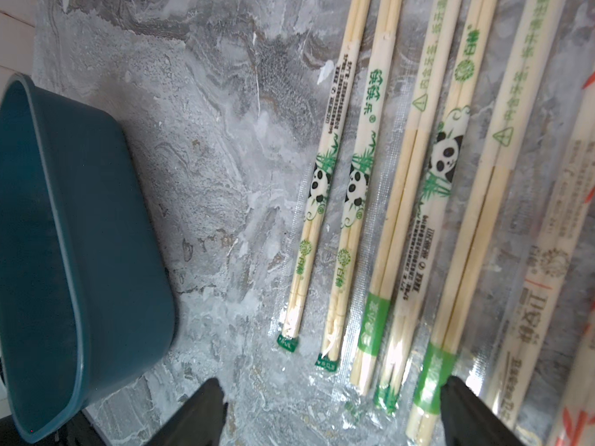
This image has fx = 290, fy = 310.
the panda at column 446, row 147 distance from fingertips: 10 cm
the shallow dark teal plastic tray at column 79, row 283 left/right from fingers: left by 15 cm
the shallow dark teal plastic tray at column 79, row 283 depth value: 17 cm
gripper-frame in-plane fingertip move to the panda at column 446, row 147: right by 5 cm, up by 6 cm
